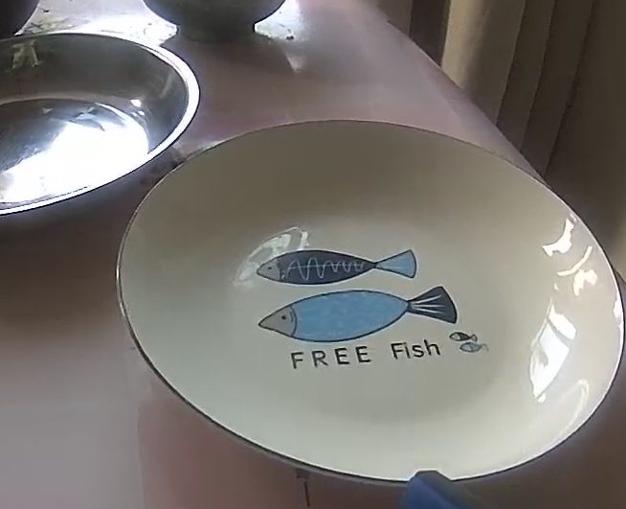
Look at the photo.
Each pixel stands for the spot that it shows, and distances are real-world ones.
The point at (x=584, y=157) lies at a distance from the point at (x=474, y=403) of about 902 mm.
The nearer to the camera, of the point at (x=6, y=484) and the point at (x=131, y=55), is the point at (x=6, y=484).
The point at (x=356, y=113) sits 448 mm from the camera.
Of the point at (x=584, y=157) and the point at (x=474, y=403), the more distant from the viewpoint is the point at (x=584, y=157).
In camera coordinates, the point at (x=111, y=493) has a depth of 241 mm.
